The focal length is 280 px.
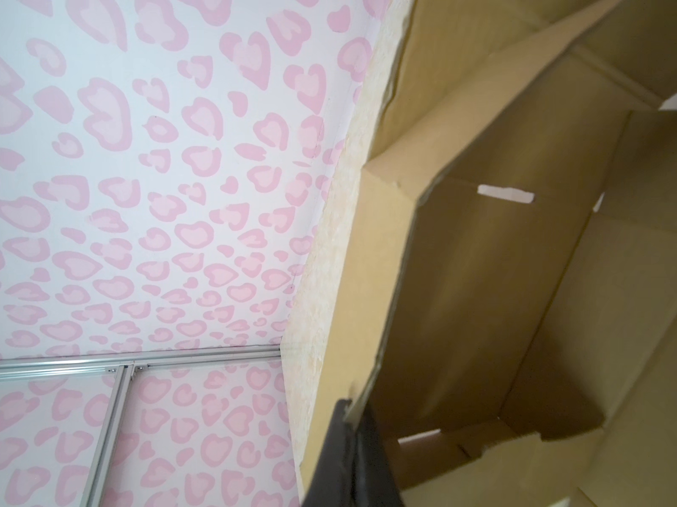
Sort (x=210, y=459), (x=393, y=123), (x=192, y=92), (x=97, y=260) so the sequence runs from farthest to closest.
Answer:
(x=210, y=459) → (x=97, y=260) → (x=192, y=92) → (x=393, y=123)

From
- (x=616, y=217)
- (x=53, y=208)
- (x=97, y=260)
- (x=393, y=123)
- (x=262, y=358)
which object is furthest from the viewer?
(x=262, y=358)

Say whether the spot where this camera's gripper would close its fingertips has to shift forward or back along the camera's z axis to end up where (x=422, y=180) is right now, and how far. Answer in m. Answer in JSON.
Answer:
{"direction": "back", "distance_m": 0.029}

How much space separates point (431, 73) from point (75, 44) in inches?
20.99

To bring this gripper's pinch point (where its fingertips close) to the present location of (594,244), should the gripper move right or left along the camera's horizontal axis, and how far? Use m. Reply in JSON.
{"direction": "right", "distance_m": 0.144}

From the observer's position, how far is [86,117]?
450 millimetres

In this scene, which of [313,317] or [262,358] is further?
[262,358]

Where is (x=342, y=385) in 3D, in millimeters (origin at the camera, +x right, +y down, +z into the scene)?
(2, 42, 95)

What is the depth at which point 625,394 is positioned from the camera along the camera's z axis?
14.4cm

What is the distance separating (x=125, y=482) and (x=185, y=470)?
11.3 centimetres

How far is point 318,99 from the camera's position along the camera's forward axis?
19.78 inches

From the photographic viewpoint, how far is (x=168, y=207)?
1.855 feet

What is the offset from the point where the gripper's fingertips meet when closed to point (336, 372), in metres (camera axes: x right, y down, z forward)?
(-0.004, -0.011, 0.007)

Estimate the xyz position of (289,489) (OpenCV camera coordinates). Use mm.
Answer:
(-119, 543, 700)

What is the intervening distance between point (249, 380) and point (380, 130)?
90.2 centimetres

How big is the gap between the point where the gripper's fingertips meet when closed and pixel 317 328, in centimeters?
50.3

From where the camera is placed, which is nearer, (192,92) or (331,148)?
(192,92)

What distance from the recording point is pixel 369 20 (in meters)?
0.448

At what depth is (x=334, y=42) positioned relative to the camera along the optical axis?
1.493 feet

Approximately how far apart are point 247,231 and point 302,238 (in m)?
0.126

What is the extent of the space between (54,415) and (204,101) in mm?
739

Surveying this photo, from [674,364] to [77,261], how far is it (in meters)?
0.821

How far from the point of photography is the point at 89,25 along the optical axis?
1.278 feet

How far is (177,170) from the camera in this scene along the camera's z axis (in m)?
0.526

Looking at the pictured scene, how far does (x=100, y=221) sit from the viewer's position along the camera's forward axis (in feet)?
1.817

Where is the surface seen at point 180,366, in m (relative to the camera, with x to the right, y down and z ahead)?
(-0.440, 0.298, 0.820)

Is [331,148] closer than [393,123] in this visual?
No
